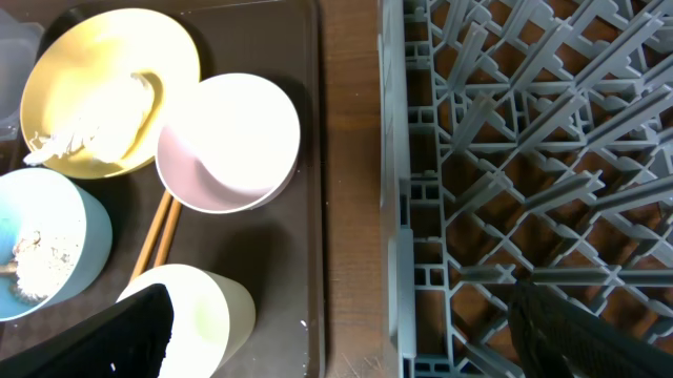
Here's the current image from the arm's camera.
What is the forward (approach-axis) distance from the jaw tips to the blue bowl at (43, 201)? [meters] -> About 0.193 m.
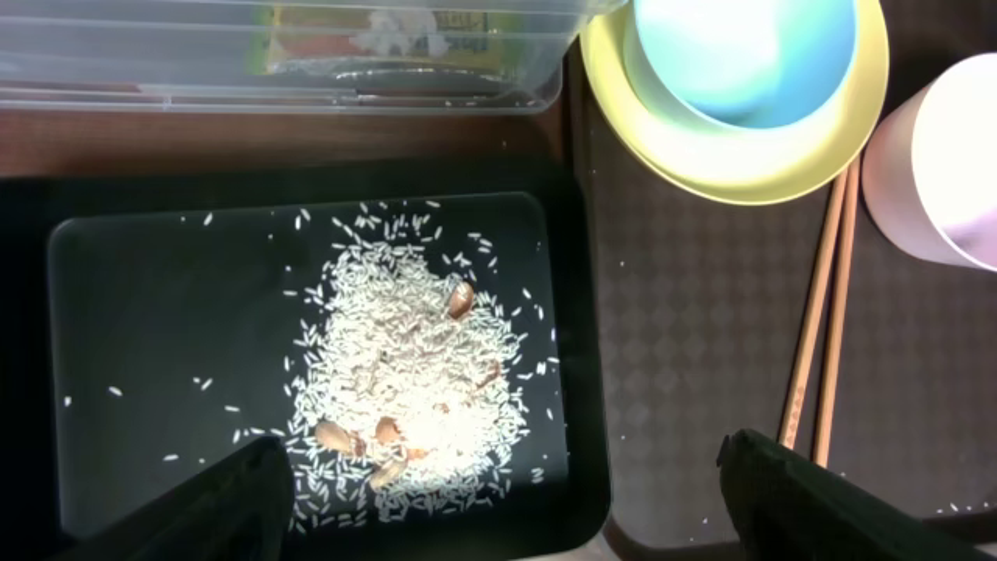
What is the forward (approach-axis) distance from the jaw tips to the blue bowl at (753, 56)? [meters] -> About 0.258 m.
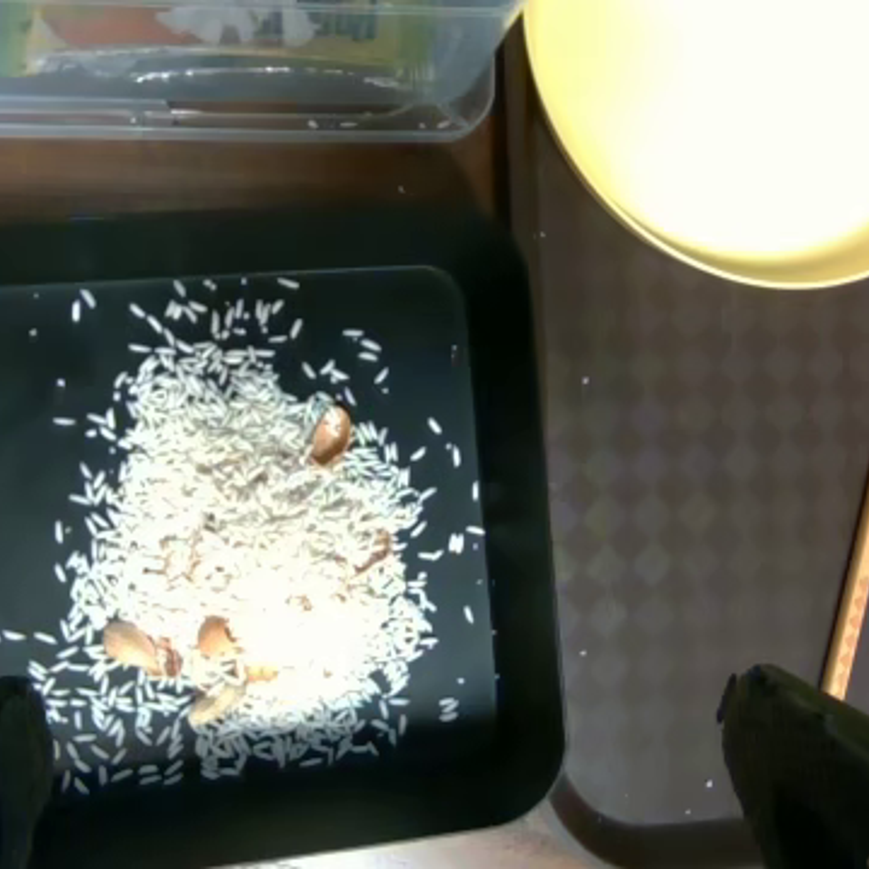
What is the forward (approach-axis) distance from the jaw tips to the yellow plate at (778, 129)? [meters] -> About 0.238 m.
